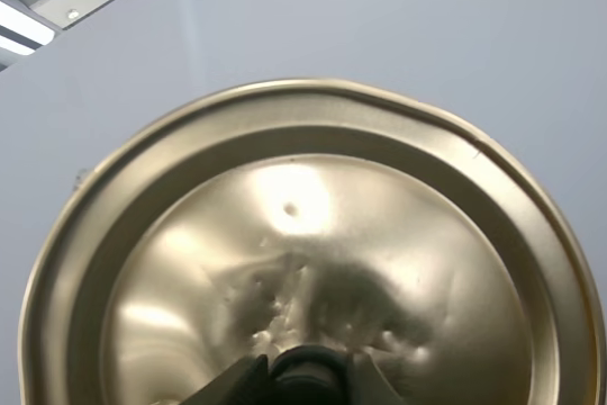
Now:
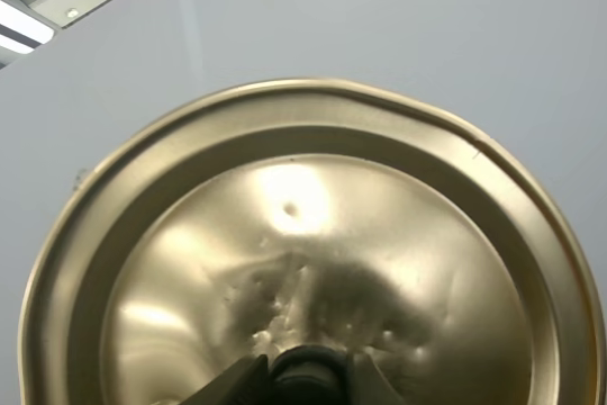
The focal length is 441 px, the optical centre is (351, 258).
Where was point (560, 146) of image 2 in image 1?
[559, 147]
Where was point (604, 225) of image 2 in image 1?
[603, 226]
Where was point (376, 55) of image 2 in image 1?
[375, 56]
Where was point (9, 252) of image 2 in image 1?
[9, 253]
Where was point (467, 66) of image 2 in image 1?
[466, 68]
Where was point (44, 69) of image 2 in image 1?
[44, 70]
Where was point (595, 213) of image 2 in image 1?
[594, 213]
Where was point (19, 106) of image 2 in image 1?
[19, 107]
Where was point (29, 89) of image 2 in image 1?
[29, 91]
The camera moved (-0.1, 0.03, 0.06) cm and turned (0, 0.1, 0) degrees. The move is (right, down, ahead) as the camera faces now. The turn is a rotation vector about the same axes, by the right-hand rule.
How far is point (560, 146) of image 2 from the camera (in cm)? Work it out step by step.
Match in image 1: (559, 147)
Lens distortion: small
With the camera's turn undone = (559, 147) rotated by (0, -0.1, 0) degrees = (558, 147)
Shift in x = 558 - 560 = -2 px, too small to triangulate
Depth ~ 35.0 cm
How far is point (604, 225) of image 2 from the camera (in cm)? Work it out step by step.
Match in image 1: (603, 226)
Lens distortion: small
With the camera's turn undone = (603, 226) rotated by (0, -0.1, 0) degrees = (602, 226)
Shift in x = 602 - 604 = -2 px, too small to triangulate
Depth ~ 37.4 cm
